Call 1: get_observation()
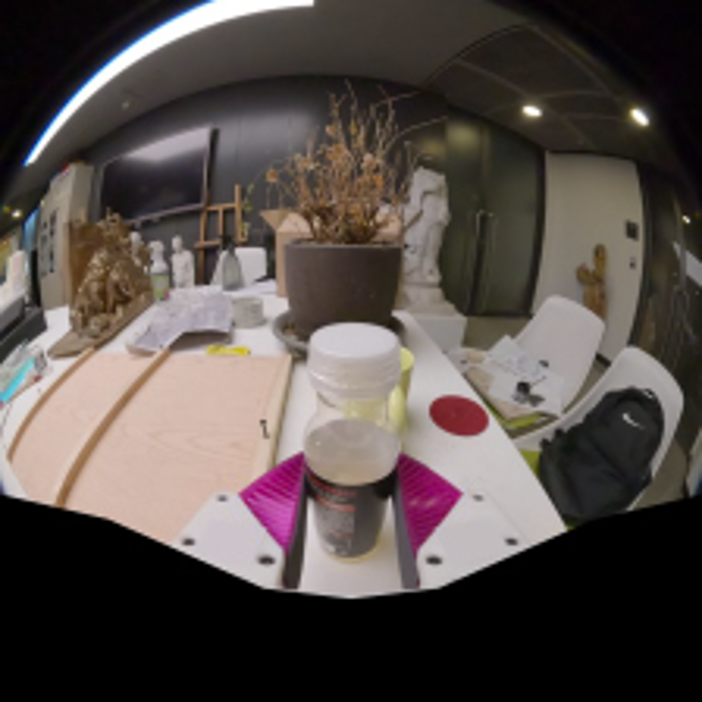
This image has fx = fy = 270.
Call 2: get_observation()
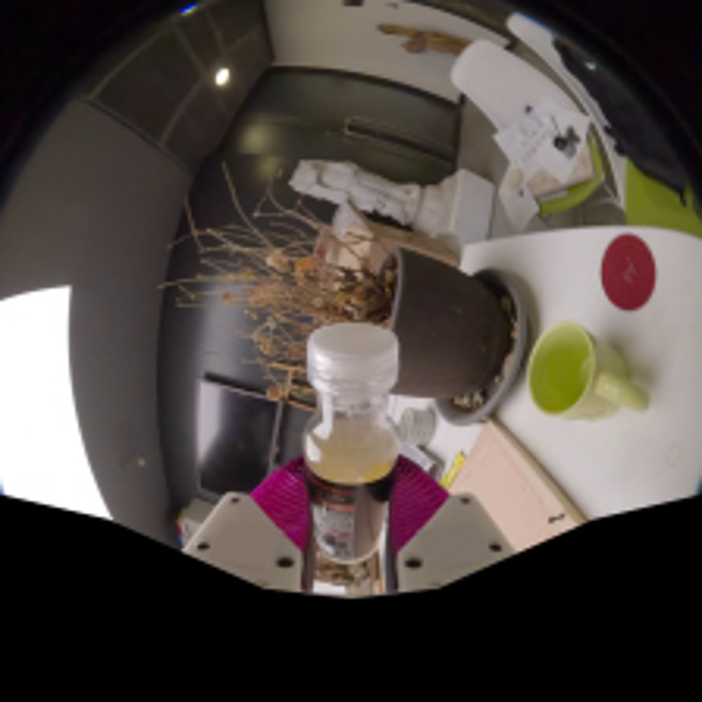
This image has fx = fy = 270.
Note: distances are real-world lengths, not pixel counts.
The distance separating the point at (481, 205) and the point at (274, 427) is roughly two hundred seventy-one centimetres.
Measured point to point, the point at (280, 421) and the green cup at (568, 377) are two hundred sixty-nine centimetres apart.
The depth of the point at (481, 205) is one hundred sixty-eight centimetres.
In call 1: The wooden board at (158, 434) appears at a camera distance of twenty-eight centimetres.
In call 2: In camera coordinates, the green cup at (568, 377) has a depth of twenty-one centimetres.
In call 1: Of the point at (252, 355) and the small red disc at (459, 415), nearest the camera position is the small red disc at (459, 415).
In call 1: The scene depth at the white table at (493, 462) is twenty-eight centimetres.
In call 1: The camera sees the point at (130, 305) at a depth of sixty-four centimetres.
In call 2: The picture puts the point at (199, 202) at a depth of two hundred fifteen centimetres.
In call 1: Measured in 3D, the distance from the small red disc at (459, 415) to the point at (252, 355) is thirty-eight centimetres.
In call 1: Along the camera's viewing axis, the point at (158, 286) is seventy-five centimetres out.
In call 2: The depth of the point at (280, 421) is two hundred sixty-three centimetres.
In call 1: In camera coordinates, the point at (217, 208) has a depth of two hundred two centimetres.
